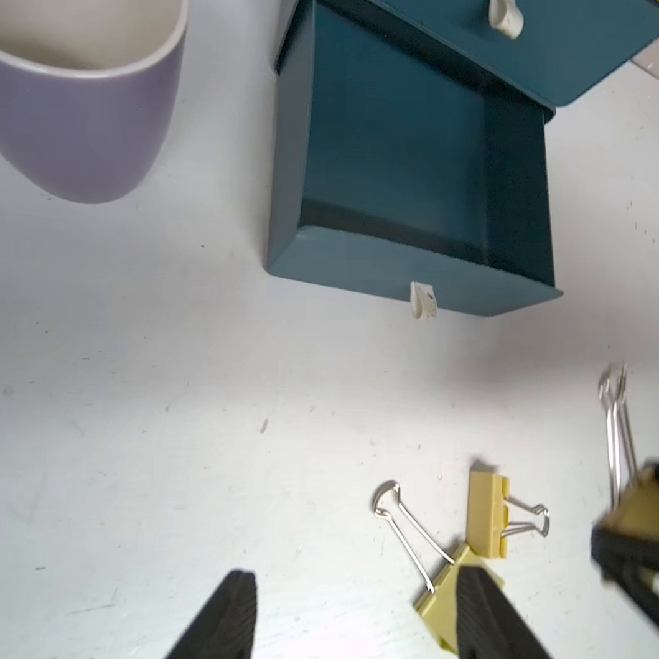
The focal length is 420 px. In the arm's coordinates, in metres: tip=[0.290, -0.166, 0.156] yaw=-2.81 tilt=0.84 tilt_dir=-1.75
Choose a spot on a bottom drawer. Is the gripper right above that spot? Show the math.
Bottom drawer: at (409, 158)
Where the gripper would land: (225, 512)
Gap right in the picture ~ 0.120 m
Gap up in the picture ~ 0.235 m
Picture right, in the arm's axes = (cos(yaw), sin(yaw)) = (cos(-2.81), sin(-2.81)) = (-0.946, -0.326)
Picture up, in the arm's axes = (-sin(yaw), cos(yaw)) = (0.326, -0.946)
Move = gap right * picture right + gap up * picture up = 0.120 * (-0.946, -0.326) + 0.235 * (0.326, -0.946) = (-0.037, -0.261) m
Target = tip + move = (0.290, -0.166) + (-0.037, -0.261) = (0.253, -0.427) m
Distance to move = sqrt((-0.037)**2 + (-0.261)**2) = 0.264 m
Lined up (within 0.02 m)? 0.264 >= 0.02, so no
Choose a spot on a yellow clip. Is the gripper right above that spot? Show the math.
Yellow clip: at (488, 529)
Where the gripper would land: (225, 512)
Gap right in the picture ~ 0.164 m
Gap up in the picture ~ -0.017 m
Picture right, in the arm's axes = (cos(yaw), sin(yaw)) = (cos(-2.81), sin(-2.81)) = (-0.946, -0.326)
Picture up, in the arm's axes = (-sin(yaw), cos(yaw)) = (0.326, -0.946)
Move = gap right * picture right + gap up * picture up = 0.164 * (-0.946, -0.326) + (-0.017) * (0.326, -0.946) = (-0.161, -0.037) m
Target = tip + move = (0.290, -0.166) + (-0.161, -0.037) = (0.129, -0.203) m
Distance to move = sqrt((-0.161)**2 + (-0.037)**2) = 0.165 m
Lined up (within 0.02 m)? 0.165 >= 0.02, so no
